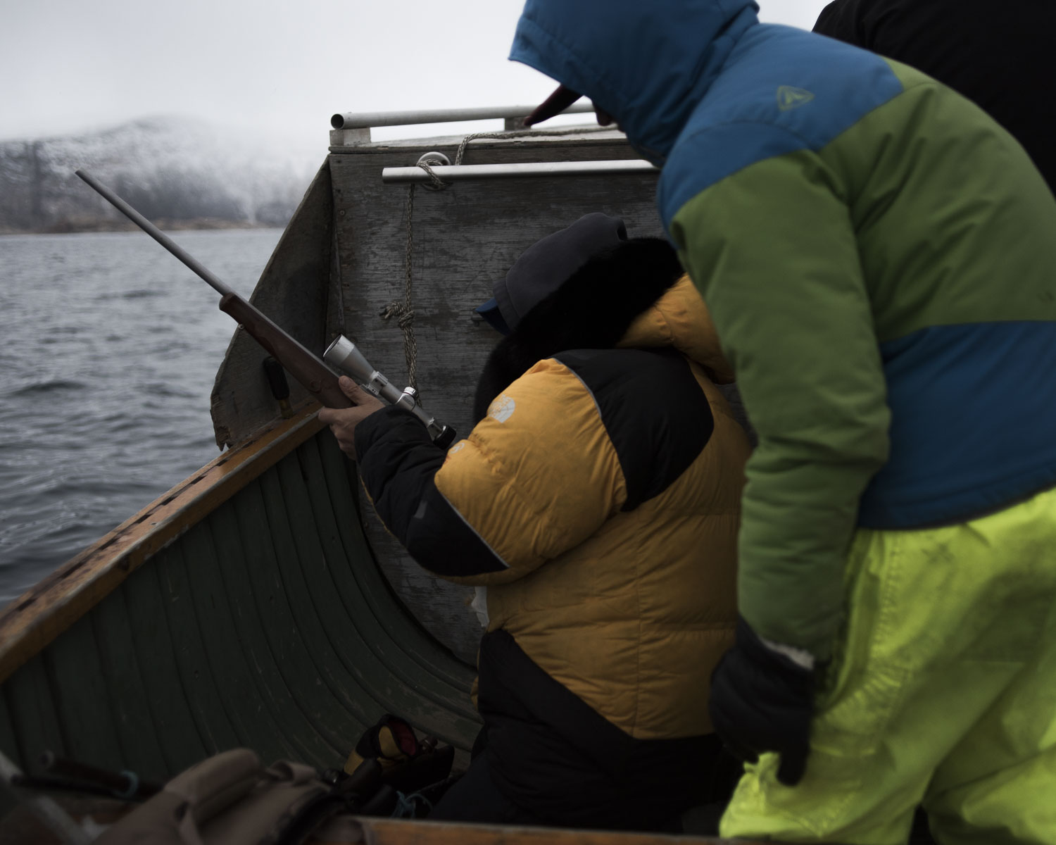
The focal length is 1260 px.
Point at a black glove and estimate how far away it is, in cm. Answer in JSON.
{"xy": [764, 703], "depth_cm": 158.5}
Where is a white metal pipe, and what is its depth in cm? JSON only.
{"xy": [517, 171], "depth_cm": 276.5}
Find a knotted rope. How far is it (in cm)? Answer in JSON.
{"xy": [441, 186], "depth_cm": 283.1}
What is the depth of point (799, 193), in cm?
149.9
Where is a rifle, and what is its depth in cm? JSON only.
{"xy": [283, 341], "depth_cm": 260.1}
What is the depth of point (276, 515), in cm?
286.1
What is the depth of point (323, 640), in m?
2.926
